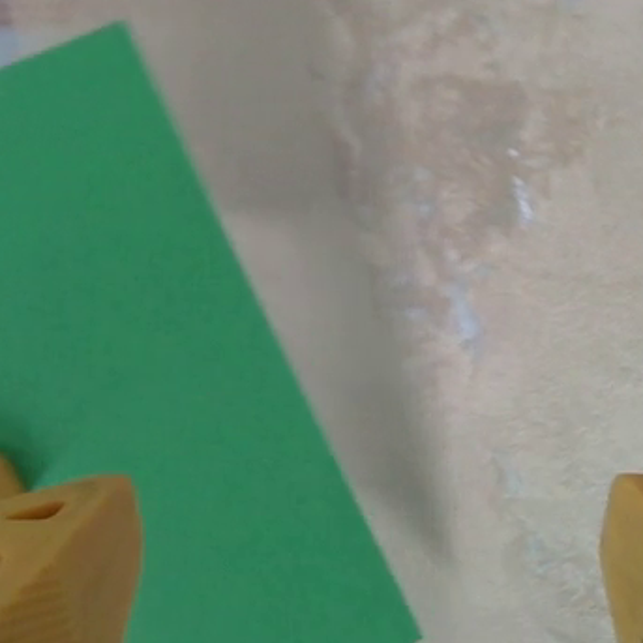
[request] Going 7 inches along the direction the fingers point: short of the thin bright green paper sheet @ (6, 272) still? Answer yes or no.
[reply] no
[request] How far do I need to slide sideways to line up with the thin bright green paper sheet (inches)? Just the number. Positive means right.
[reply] -3.5
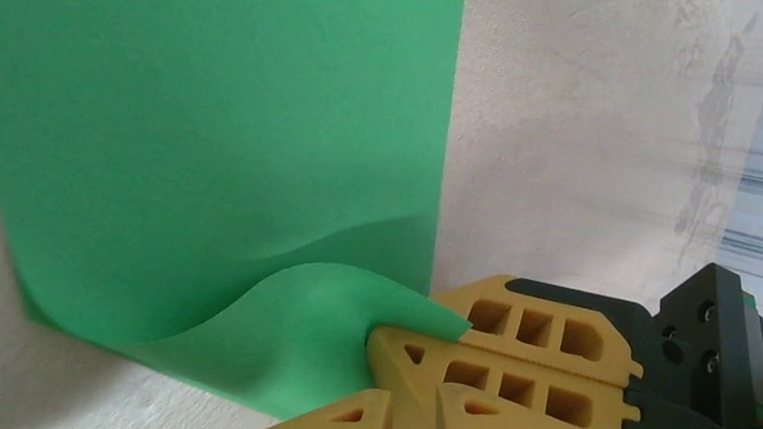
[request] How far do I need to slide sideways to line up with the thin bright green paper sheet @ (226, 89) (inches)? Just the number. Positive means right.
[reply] -1.3
